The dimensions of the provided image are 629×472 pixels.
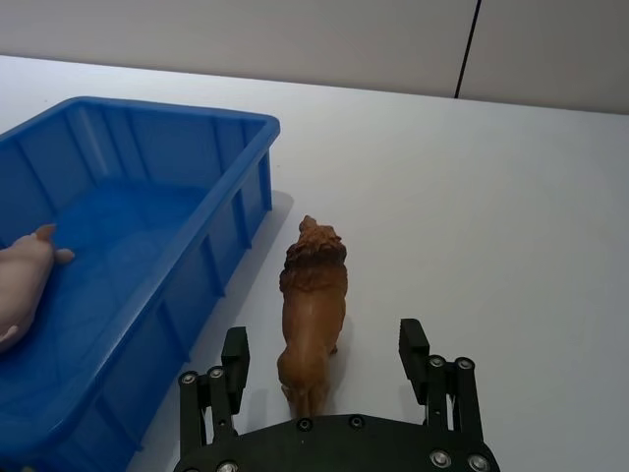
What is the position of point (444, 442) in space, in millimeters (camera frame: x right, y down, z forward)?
(36, 56, 104)

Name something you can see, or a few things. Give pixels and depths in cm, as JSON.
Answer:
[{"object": "blue box", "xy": [178, 110], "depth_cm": 29.3}, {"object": "pale pink doll", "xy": [20, 287], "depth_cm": 21.2}, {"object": "white table", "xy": [491, 217], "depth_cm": 30.8}, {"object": "reddish-brown lion doll", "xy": [313, 291], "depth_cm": 17.9}]

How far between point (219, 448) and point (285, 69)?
0.514 metres

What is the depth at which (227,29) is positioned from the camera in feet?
1.692

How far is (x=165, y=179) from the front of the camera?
1.097 ft

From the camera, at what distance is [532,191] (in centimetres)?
33.4

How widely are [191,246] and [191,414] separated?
3.08 inches

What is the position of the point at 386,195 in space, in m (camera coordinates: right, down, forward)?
(0.063, -0.035, 0.331)

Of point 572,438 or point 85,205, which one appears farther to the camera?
point 85,205

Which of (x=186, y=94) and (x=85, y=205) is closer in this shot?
(x=85, y=205)

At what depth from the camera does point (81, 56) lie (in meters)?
0.591

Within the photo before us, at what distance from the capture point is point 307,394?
0.515ft

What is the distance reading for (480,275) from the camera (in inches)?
10.30

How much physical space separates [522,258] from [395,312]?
4.27 inches

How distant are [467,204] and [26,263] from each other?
31.5cm

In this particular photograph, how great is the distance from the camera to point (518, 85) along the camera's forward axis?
46.6 cm

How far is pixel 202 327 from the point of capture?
0.229 metres

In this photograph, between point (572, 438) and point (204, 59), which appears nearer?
point (572, 438)
